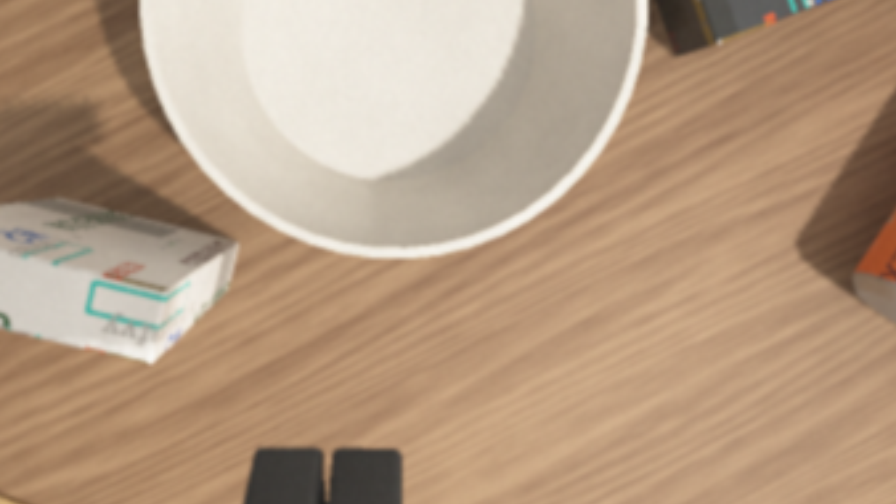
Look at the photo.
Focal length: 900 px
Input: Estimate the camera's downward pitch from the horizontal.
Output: 82 degrees
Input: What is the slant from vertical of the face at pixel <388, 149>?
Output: 90 degrees
